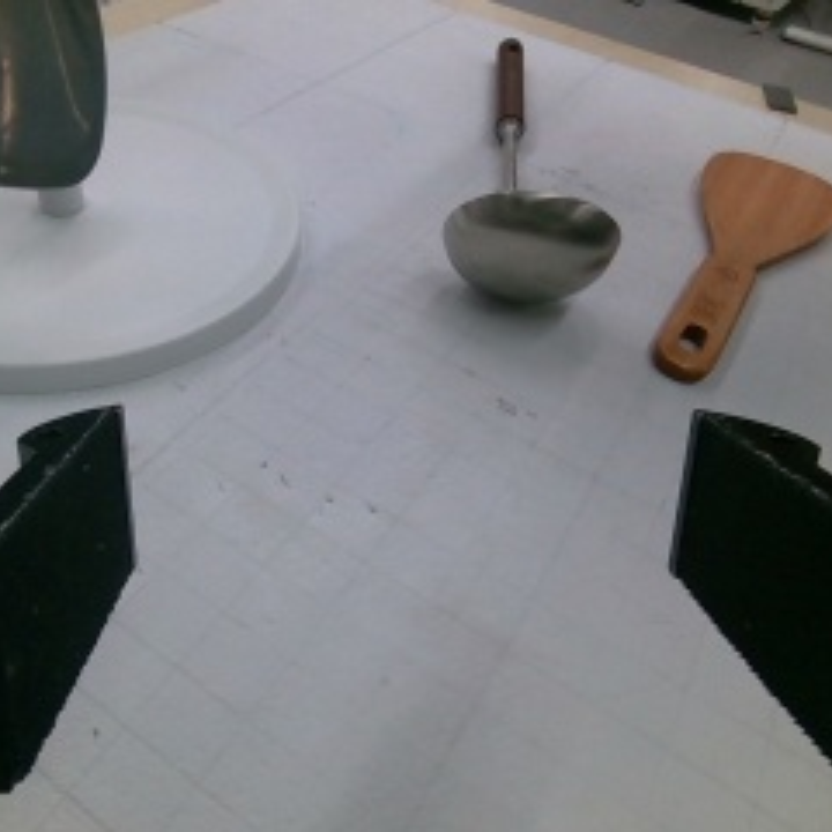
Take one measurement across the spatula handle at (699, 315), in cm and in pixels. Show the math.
Actual size ≈ 2.4 cm
Edges: (677, 304), (730, 331)
Size in pixels = √((730 − 677)² + (331 − 304)²) = 59 px
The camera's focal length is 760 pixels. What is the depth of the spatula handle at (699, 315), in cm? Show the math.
Distance = focal length × actual size / size in pixels = 760 × 2.4 / 59 = 30.9 cm
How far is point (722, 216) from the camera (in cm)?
39.1
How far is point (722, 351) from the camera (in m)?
0.32
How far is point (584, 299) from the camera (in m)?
0.34
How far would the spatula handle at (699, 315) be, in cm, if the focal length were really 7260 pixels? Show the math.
Distance = focal length × actual size / size in pixels = 7260 × 2.4 / 59 = 295.3 cm
